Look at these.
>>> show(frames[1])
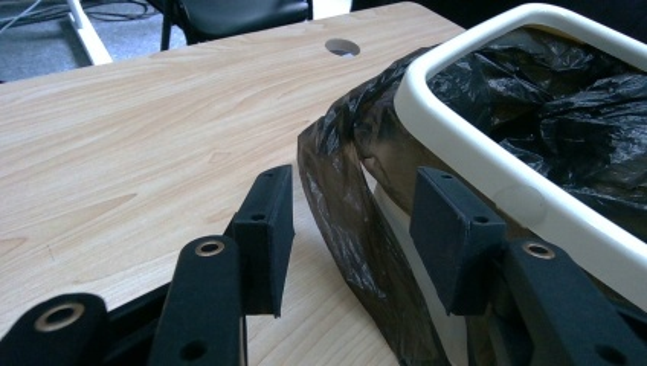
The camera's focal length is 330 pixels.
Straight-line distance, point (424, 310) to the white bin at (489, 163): 105 millimeters.
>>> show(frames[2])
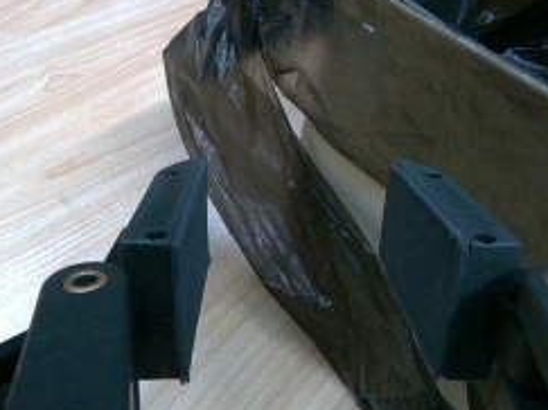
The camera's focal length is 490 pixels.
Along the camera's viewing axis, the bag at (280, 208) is 178 millimeters out.
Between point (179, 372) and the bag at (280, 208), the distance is 103 millimeters.
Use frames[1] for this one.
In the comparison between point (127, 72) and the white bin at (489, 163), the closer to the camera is the white bin at (489, 163).
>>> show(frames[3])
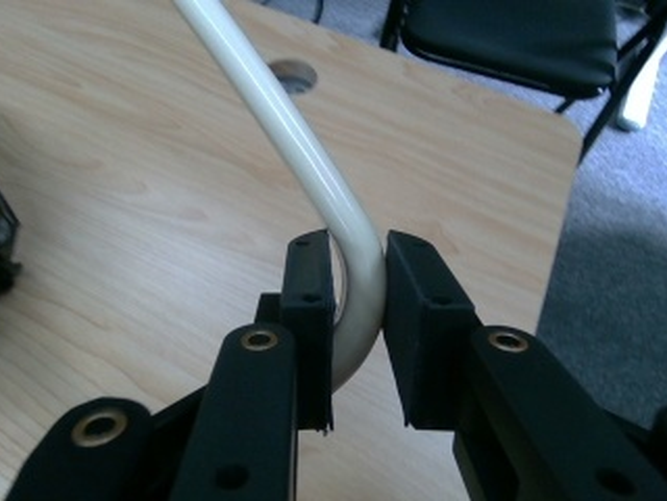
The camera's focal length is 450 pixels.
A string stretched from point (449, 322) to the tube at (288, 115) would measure 54 millimeters.
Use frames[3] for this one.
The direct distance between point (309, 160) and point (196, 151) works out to 267 millimeters.
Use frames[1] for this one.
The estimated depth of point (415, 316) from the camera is 197 millimeters.
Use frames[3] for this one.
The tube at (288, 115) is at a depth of 97 millimeters.
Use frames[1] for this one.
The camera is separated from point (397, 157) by 168 millimeters.
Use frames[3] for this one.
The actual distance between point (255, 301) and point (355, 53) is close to 272 millimeters.
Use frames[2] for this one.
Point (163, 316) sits 77 millimeters from the camera.
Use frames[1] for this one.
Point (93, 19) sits 1562 millimeters from the camera.
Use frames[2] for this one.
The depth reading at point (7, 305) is 199 millimeters.
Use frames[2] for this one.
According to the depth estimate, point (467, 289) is 80 millimeters from the camera.
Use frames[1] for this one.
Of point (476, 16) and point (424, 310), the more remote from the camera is point (476, 16).
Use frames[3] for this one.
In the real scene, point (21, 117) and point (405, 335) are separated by 377 millimeters, point to point.
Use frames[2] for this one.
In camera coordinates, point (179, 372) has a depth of 81 millimeters.
